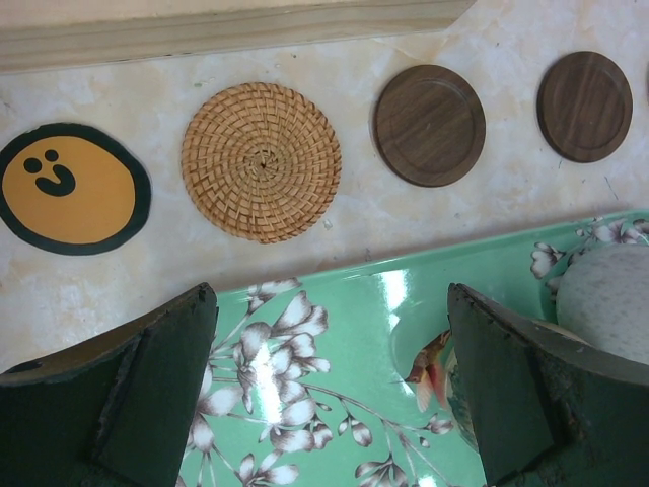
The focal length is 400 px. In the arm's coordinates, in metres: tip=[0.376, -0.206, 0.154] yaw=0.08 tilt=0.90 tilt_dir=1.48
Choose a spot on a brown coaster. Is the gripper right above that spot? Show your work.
Brown coaster: pixel (429, 116)
Going straight down, the gripper lands at: (296, 274)
Offset right in the picture ≈ 0.099 m
Offset up in the picture ≈ 0.116 m
Picture right, in the arm's axes = (cos(yaw), sin(yaw)) = (cos(0.08), sin(0.08)) = (0.997, 0.080)
Picture up, in the arm's axes = (-sin(yaw), cos(yaw)) = (-0.080, 0.997)
Move = offset right * picture right + offset up * picture up = 0.099 * (0.997, 0.080) + 0.116 * (-0.080, 0.997) = (0.089, 0.124) m
Goal = tip + move = (0.376, -0.206) + (0.089, 0.124) = (0.465, -0.082) m
Length of the move = sqrt(0.089^2 + 0.124^2) = 0.153 m
Lined up (within 0.02 m)? 0.153 >= 0.02, so no
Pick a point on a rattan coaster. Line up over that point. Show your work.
Rattan coaster: pixel (260, 146)
Going straight down, the gripper lands at: (296, 274)
Offset right in the picture ≈ -0.025 m
Offset up in the picture ≈ 0.087 m
Picture right, in the arm's axes = (cos(yaw), sin(yaw)) = (cos(0.08), sin(0.08)) = (0.997, 0.080)
Picture up, in the arm's axes = (-sin(yaw), cos(yaw)) = (-0.080, 0.997)
Move = offset right * picture right + offset up * picture up = -0.025 * (0.997, 0.080) + 0.087 * (-0.080, 0.997) = (-0.032, 0.085) m
Goal = tip + move = (0.376, -0.206) + (-0.032, 0.085) = (0.344, -0.121) m
Length of the move = sqrt((-0.032)^2 + 0.085^2) = 0.091 m
Lined up already (within 0.02 m)? 0.091 >= 0.02, so no
